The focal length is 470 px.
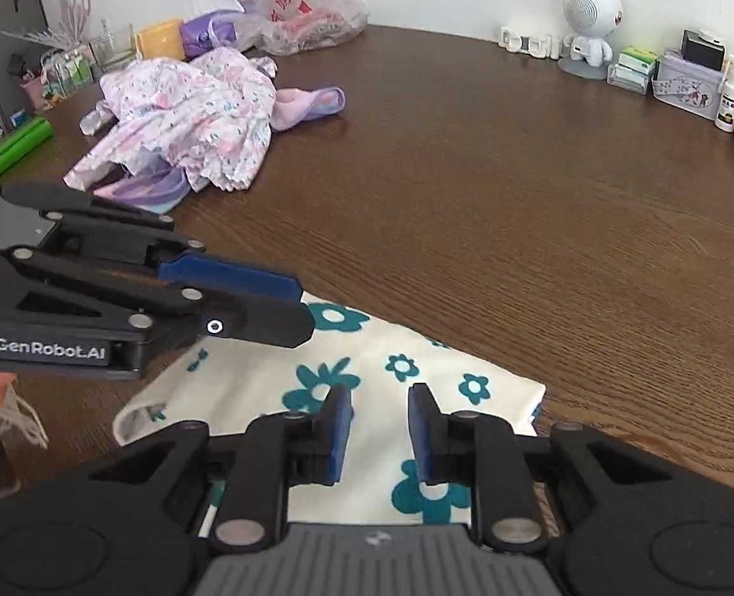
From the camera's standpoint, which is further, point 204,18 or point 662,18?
point 204,18

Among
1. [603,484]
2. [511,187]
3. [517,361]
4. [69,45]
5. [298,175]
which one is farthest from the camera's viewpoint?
[69,45]

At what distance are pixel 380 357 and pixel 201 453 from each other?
11.9 cm

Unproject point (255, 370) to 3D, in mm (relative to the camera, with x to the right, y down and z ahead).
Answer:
(-48, 31, 198)

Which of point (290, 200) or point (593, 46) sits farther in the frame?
point (593, 46)

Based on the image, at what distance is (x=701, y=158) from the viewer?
0.39 metres

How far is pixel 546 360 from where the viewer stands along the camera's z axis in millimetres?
250

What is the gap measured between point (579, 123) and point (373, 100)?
23.3cm

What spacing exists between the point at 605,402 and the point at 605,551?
20.4 cm

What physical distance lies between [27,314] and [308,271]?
0.22 meters

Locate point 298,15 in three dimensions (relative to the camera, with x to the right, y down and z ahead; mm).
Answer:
(-127, -506, 737)

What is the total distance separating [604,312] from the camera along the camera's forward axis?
0.876 feet

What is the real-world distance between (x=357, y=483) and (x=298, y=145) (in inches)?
14.27

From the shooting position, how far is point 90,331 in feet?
0.37

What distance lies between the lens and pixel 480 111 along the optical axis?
47.2 centimetres

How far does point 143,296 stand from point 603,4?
62.1 cm

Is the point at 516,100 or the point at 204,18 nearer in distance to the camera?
the point at 516,100

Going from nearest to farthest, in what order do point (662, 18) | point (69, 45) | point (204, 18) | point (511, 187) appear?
1. point (511, 187)
2. point (662, 18)
3. point (204, 18)
4. point (69, 45)

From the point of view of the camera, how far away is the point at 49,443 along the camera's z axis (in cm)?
23.6

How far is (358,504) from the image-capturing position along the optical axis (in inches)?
6.47

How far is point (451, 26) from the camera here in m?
0.69

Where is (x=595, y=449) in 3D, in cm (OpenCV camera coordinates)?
(4.3, 2.9, 7.9)

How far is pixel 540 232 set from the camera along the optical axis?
0.32 meters
